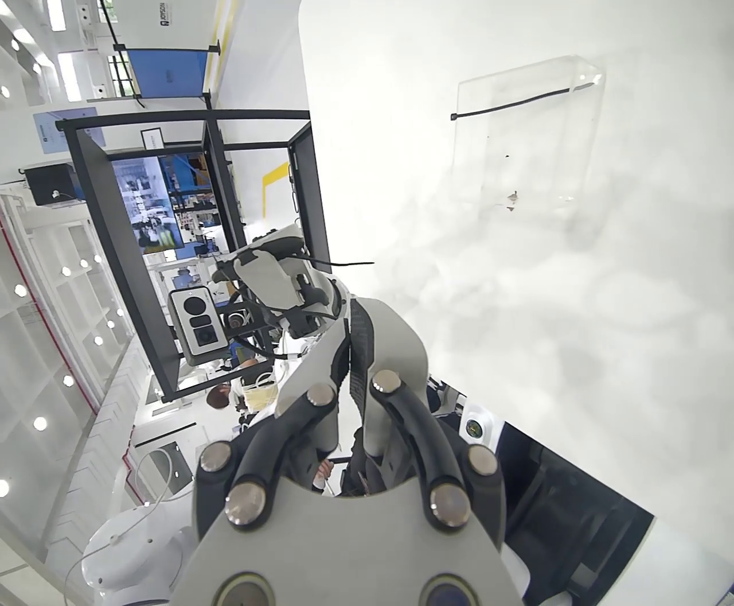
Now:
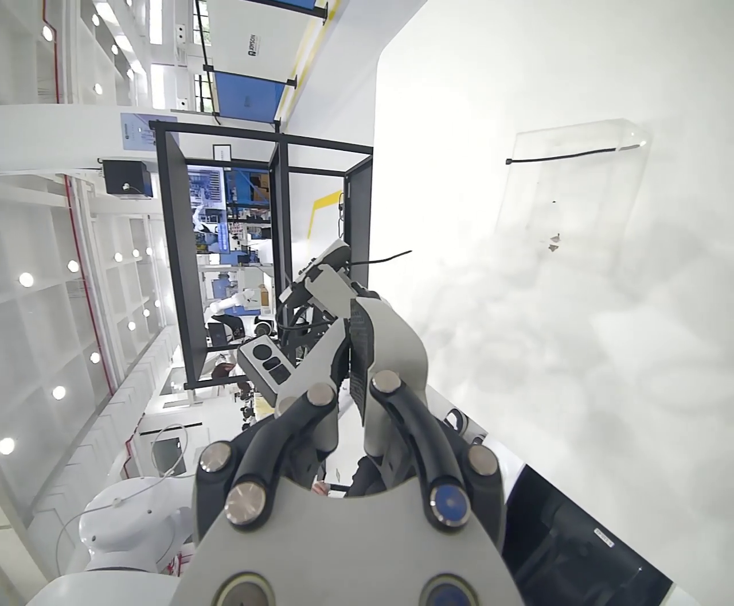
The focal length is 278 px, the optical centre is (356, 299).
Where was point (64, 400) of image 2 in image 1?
[47, 429]
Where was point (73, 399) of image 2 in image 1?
[57, 426]
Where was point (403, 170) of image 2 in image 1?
[347, 136]
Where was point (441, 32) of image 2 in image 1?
out of view
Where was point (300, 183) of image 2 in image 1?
[244, 160]
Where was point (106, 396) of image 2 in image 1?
[90, 416]
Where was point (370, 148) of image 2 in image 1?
[307, 112]
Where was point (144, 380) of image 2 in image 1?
[125, 392]
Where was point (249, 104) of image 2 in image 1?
[171, 80]
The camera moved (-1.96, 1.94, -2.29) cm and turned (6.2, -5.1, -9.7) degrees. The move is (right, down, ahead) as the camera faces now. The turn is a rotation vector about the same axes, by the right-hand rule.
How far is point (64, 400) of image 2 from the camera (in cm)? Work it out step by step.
In image 1: (47, 429)
Lens distortion: too large to triangulate
Depth ≈ 287.6 cm
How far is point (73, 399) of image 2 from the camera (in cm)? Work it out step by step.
In image 1: (57, 426)
Lens distortion: too large to triangulate
Depth ≈ 302.2 cm
